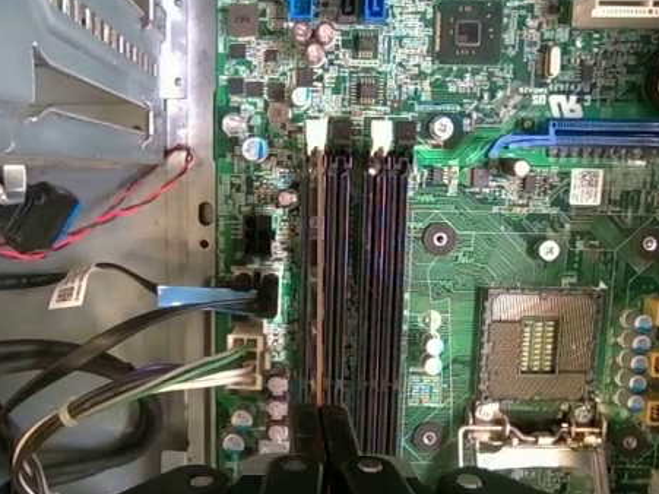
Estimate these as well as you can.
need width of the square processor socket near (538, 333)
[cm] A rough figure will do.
around 4 cm
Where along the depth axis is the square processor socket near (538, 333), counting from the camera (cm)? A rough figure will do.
around 21 cm
